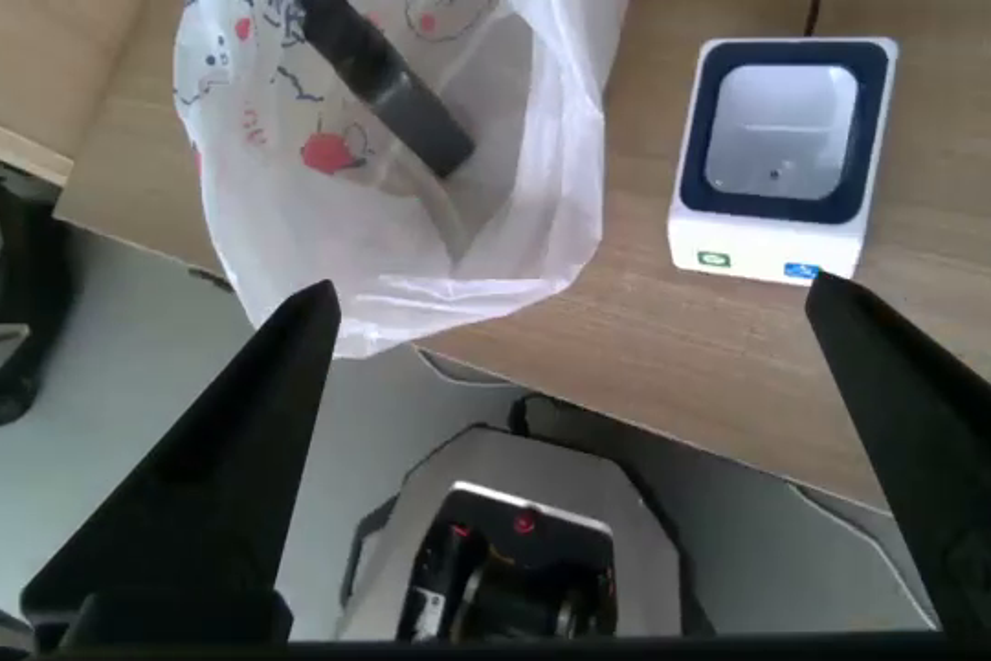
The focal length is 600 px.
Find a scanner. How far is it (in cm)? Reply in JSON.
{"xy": [782, 156], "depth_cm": 29.5}
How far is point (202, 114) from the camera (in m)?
0.32
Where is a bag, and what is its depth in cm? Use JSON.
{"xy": [397, 221], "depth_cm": 41.3}
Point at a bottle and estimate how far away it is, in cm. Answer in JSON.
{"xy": [389, 83], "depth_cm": 35.1}
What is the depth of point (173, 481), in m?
0.07
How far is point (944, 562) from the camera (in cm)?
8.4
